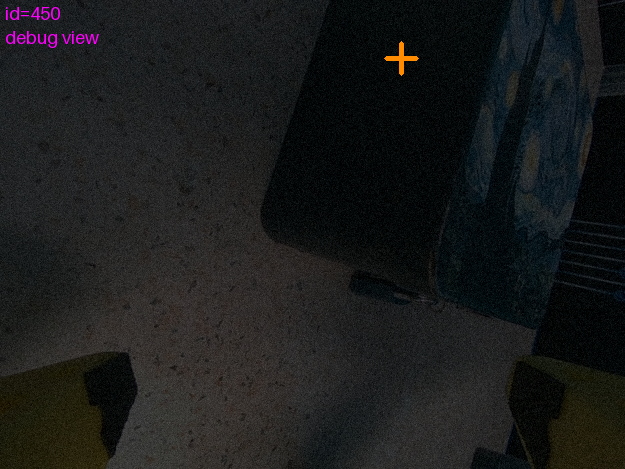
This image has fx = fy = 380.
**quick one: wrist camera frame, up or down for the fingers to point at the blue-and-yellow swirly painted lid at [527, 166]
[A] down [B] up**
B

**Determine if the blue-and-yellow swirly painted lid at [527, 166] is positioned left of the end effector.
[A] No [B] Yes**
A

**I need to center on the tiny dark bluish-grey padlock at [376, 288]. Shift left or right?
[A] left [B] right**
B

